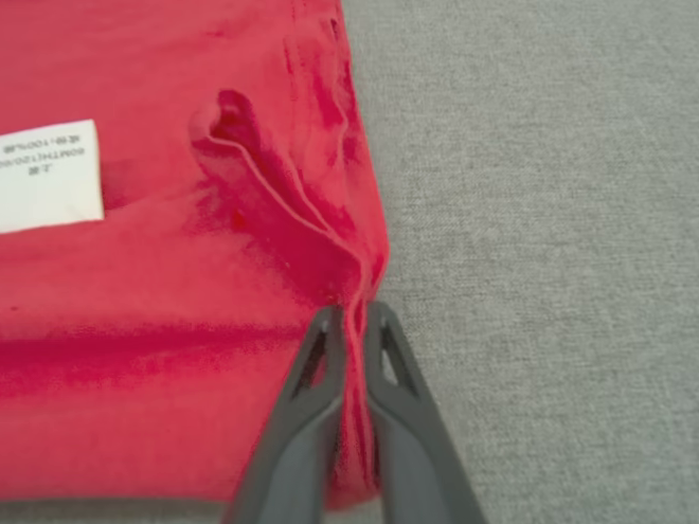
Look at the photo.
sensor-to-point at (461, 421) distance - 12.5 centimeters
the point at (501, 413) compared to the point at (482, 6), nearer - the point at (501, 413)
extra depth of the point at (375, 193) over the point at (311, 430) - 7.7 centimeters
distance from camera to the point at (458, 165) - 17.0 centimeters
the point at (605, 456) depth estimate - 12.1 centimeters
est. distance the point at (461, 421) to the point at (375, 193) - 6.6 centimeters
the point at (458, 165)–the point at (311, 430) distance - 11.8 centimeters
